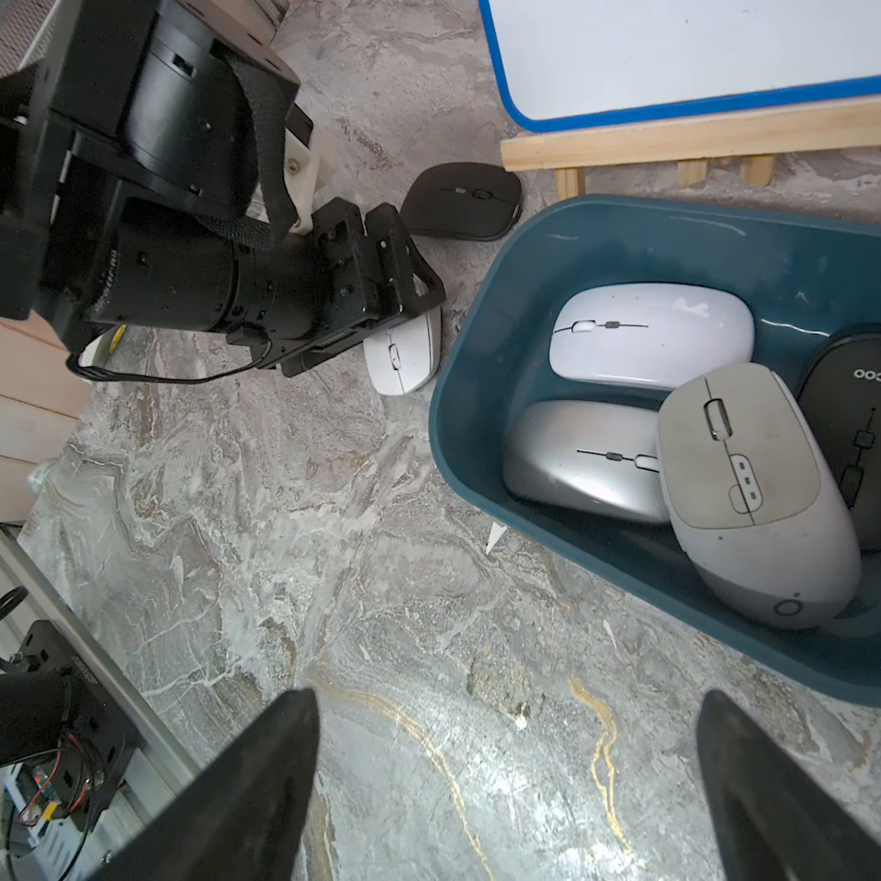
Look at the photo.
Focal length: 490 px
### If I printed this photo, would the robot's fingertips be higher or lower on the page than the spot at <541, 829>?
The robot's fingertips are higher in the photo.

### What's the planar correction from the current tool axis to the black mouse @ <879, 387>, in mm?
163 mm right and 9 mm up, then it's aligned.

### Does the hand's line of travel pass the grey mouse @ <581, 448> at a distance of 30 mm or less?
Nope.

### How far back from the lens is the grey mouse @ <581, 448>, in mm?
266 mm from the camera.

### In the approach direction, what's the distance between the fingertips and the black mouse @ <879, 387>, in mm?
About 140 mm, forward only.

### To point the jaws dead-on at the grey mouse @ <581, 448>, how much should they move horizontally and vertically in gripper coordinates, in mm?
To center the grey mouse @ <581, 448> on the tool axis, the gripper moves 38 mm right and 37 mm down.

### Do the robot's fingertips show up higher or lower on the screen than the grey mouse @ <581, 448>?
The robot's fingertips are lower in the 2D image.

